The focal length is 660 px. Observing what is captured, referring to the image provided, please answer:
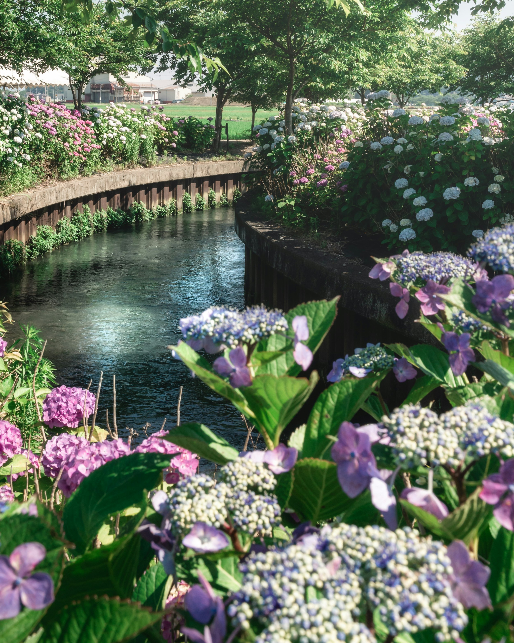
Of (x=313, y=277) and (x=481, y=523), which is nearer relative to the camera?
(x=481, y=523)

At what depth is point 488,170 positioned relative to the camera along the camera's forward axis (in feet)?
20.9

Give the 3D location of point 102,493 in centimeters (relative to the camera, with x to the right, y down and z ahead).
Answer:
(-21, 23, 91)

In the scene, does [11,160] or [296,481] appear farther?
[11,160]

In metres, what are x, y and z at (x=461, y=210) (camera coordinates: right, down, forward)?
(1.90, -1.04, 6.19)

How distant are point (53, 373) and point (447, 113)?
5.01 metres

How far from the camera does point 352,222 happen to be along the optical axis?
754 centimetres

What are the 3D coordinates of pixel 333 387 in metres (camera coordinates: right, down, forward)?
(0.11, 0.09, 0.96)

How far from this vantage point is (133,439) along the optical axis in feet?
15.8

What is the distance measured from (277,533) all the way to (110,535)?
3.29 feet

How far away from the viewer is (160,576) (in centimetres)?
94

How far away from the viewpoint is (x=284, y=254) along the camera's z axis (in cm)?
711

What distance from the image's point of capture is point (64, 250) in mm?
12853

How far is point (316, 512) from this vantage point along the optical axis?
863mm

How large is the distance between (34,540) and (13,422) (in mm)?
3746

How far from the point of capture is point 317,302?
3.51 ft

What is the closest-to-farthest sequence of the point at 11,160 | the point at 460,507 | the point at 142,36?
the point at 460,507 → the point at 142,36 → the point at 11,160

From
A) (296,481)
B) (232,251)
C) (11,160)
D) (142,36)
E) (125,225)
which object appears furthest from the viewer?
(125,225)

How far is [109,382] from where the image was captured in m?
6.84

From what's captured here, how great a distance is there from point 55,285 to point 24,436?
21.9 feet

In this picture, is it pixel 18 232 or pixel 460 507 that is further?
pixel 18 232

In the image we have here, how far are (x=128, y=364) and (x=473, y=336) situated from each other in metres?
6.51

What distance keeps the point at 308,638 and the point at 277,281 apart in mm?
7294
